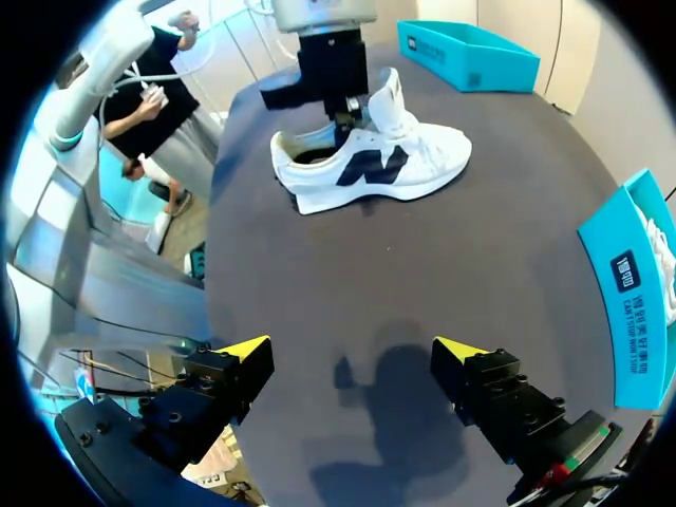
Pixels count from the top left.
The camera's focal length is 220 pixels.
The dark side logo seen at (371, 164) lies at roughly 26 centimetres from the camera.
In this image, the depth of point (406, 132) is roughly 24 centimetres.
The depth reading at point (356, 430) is 22 centimetres.
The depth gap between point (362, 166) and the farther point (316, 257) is 5 centimetres.
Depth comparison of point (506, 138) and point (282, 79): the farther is point (506, 138).
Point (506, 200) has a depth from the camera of 27 centimetres.
